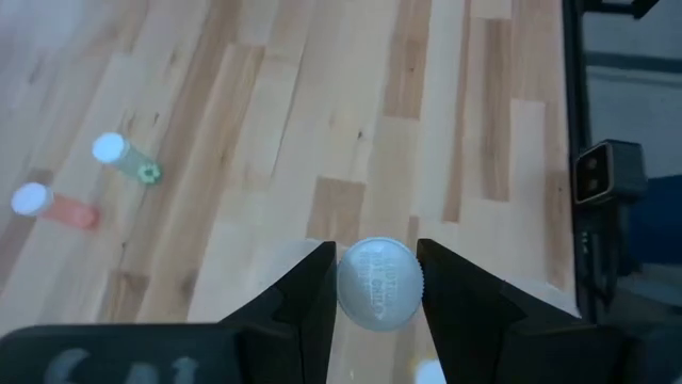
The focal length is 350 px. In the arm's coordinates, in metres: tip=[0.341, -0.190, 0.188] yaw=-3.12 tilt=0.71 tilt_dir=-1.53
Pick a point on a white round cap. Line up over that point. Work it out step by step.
White round cap: at (379, 283)
Where the gripper would land: (375, 255)
Error right in the image ≈ 0.000 m
Error up in the image ≈ -0.010 m
Image right, in the arm's axes = (cos(yaw), sin(yaw)) = (cos(-3.12), sin(-3.12)) = (-1.000, -0.022)
Image up, in the arm's axes = (-sin(yaw), cos(yaw)) = (0.022, -1.000)
Move = error right × image right + error up × image up = 0.000 × (-1.000, -0.022) + (-0.010) × (0.022, -1.000) = (0.000, 0.010) m
New position = tip + move = (0.341, -0.190) + (0.000, 0.010) = (0.341, -0.180) m
Distance to move = √(0.000² + 0.010²) = 0.010 m
Already lined up (within 0.02 m)? 0.010 < 0.02, so yes
